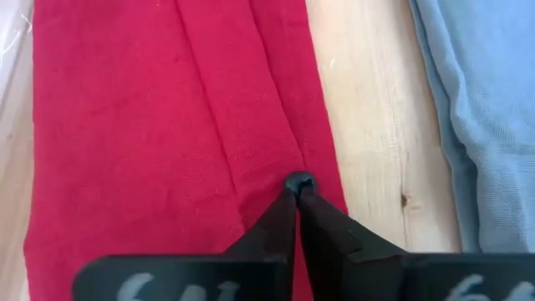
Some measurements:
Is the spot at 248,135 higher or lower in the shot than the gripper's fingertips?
Higher
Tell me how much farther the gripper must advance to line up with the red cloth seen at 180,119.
0.031 metres
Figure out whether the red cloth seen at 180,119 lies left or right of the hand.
Left
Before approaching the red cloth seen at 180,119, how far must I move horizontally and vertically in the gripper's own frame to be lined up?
Left: 0.053 metres / up: 0.026 metres
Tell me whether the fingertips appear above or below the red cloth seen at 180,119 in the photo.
Below
